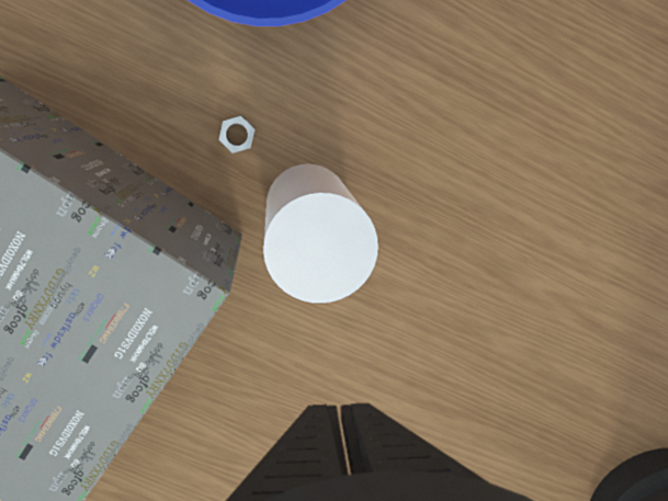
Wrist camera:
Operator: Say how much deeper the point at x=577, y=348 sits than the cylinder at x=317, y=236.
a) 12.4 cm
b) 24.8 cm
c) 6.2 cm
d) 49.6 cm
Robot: a) 12.4 cm
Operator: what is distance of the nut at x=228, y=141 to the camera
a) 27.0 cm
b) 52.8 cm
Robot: a) 27.0 cm
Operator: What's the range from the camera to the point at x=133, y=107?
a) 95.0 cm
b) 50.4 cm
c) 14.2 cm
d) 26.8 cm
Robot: d) 26.8 cm
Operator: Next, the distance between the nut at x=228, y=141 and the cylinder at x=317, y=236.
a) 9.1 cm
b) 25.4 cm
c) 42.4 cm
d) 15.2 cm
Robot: a) 9.1 cm
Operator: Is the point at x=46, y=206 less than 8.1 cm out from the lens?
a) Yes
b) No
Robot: b) No
